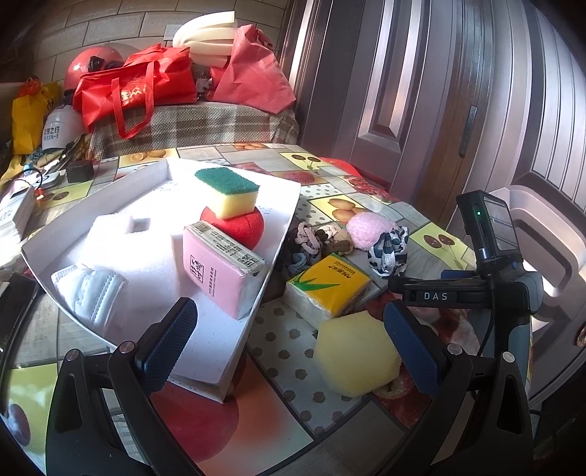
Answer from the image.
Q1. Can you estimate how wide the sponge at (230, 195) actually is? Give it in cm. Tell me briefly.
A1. 5.2 centimetres wide.

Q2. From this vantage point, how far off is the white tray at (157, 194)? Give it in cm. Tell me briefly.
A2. 30.9 centimetres from the camera.

